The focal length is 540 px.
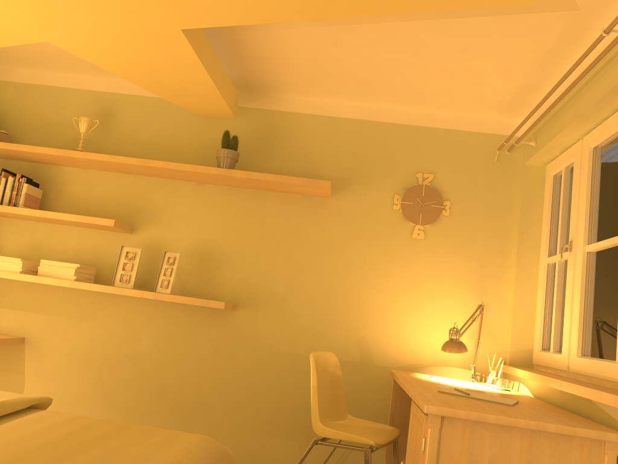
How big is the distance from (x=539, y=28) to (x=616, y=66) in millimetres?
381

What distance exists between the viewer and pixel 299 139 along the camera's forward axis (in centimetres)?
359

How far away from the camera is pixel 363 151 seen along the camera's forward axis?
140 inches

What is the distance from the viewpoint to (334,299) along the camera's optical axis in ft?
11.2

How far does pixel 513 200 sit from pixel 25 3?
2904mm

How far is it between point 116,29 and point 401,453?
270 cm

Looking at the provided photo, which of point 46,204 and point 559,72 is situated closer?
point 559,72

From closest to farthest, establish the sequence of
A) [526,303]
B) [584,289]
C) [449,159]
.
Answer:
[584,289] → [526,303] → [449,159]

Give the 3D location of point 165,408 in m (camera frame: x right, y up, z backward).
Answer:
(-0.90, -1.10, -3.36)

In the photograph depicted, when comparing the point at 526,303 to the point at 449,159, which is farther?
the point at 449,159

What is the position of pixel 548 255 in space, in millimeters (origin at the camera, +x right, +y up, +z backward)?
(1437, -139, -3206)

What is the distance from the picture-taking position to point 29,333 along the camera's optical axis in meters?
3.49

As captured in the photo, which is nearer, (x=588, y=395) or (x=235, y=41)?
(x=588, y=395)

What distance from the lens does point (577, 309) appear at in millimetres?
2664

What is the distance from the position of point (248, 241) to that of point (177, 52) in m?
1.29

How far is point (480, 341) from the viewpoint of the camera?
3304 millimetres

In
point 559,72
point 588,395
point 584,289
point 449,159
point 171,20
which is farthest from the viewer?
point 449,159

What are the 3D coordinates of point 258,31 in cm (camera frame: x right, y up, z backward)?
(-27, 106, -284)

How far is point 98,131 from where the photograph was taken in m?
3.69

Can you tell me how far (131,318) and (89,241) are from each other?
23.5 inches

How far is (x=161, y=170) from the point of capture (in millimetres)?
3371

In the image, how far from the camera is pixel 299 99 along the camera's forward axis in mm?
3637

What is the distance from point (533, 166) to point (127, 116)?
273 cm
